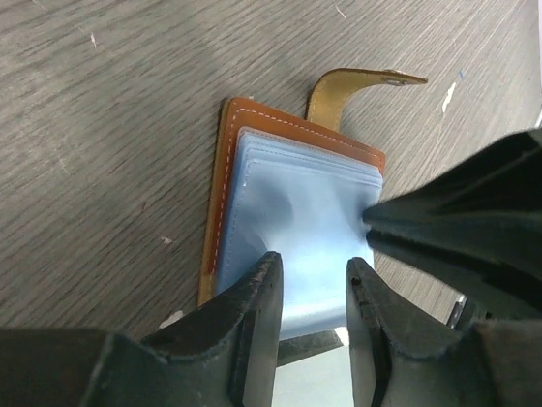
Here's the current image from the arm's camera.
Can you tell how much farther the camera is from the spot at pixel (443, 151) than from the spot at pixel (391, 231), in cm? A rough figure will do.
Taking the spot at pixel (391, 231) as the reference, the spot at pixel (443, 151) is farther away by 10 cm.
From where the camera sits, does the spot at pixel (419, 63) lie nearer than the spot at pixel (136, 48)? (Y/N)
N
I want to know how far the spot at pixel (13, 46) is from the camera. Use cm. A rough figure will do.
Relative to the camera, the spot at pixel (13, 46) sits at a depth of 10 cm.
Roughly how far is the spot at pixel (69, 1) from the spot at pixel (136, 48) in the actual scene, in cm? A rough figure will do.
The estimated distance from the spot at pixel (136, 48) to the spot at pixel (69, 1) is 2 cm.
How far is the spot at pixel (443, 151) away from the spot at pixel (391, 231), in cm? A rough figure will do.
Going straight from the spot at pixel (443, 151) to the spot at pixel (391, 231) covers 13 cm.
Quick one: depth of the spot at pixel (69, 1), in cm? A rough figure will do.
Looking through the camera, the spot at pixel (69, 1) is about 10 cm away.
